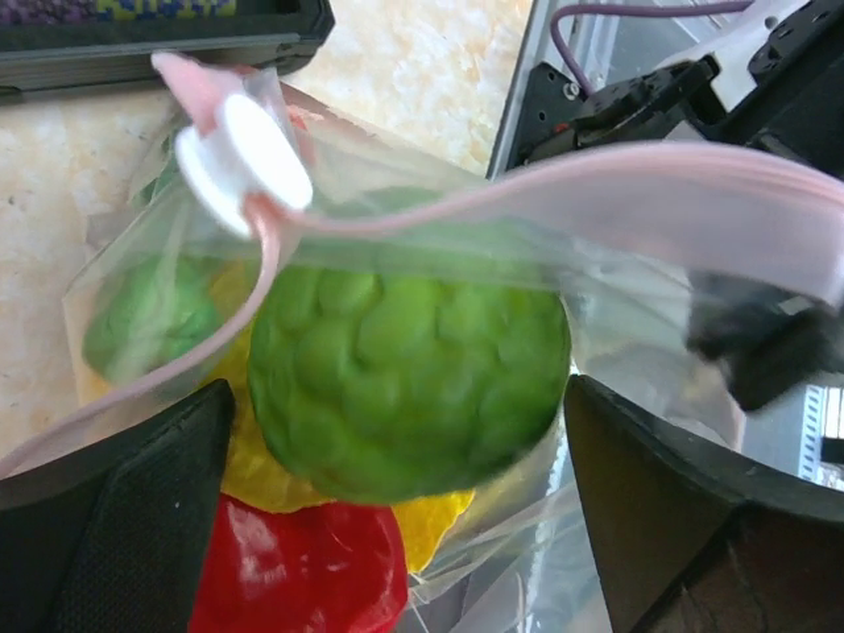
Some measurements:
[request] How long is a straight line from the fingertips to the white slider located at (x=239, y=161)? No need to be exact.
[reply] 78 millimetres.
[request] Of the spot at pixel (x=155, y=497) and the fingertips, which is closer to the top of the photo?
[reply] The fingertips.
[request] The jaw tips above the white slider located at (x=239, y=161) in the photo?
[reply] No.
